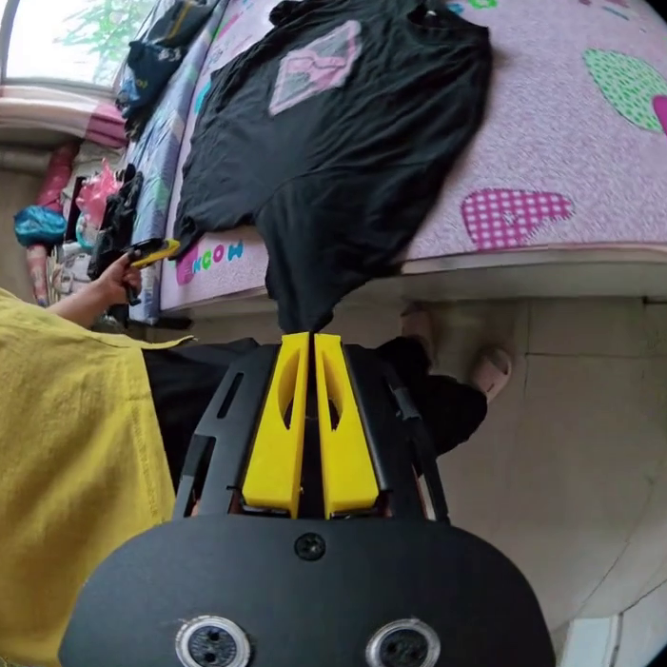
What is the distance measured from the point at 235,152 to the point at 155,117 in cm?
87.7

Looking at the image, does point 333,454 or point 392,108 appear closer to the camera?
point 333,454

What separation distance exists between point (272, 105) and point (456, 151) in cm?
35.1

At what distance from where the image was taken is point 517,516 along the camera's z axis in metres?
0.636

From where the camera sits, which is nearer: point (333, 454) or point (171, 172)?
point (333, 454)

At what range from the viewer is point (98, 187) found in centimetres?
94.0

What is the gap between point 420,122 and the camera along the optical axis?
21.8cm

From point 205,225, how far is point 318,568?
55.2 cm

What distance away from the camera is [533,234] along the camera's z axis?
171 mm

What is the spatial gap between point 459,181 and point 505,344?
66.8 centimetres

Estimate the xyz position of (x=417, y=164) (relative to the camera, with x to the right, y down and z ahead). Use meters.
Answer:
(0.082, -0.160, 0.220)

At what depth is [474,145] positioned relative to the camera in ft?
0.628

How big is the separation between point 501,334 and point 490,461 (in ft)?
1.307

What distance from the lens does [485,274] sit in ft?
0.765

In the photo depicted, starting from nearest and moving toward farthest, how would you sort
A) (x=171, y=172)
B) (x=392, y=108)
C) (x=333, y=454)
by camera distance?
(x=333, y=454), (x=392, y=108), (x=171, y=172)

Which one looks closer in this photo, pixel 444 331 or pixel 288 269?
pixel 288 269

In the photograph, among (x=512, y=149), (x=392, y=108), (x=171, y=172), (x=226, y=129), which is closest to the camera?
(x=512, y=149)

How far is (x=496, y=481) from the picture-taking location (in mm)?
699

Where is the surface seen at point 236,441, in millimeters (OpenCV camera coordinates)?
(-27, 30, 68)

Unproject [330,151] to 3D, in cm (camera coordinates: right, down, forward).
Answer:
(0.0, -22.0, 28.2)

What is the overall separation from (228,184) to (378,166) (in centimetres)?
32.1

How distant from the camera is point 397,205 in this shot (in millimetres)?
235

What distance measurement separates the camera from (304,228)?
268 millimetres
